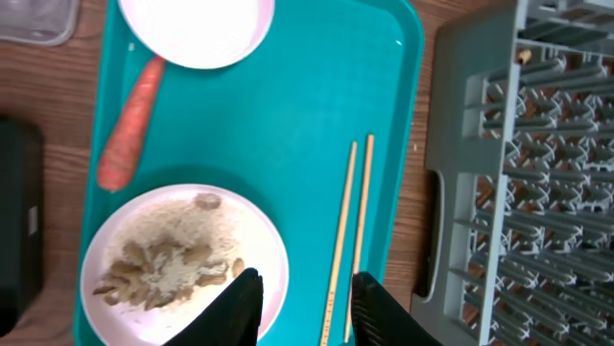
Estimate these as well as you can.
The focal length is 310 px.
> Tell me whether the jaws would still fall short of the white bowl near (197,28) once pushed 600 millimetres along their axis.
No
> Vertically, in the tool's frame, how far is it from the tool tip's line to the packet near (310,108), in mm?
Packet not found
